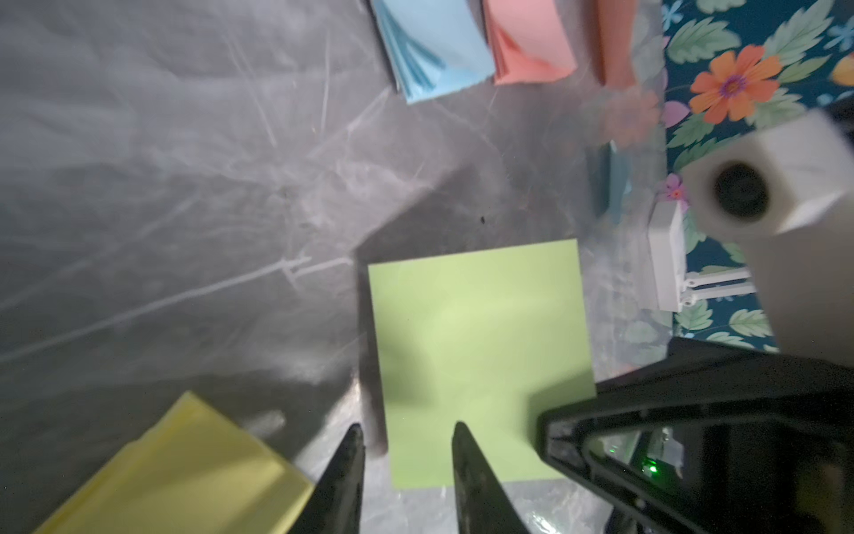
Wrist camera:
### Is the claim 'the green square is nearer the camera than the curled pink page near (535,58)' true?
Yes.

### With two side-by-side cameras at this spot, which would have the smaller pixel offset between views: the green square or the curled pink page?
The curled pink page.

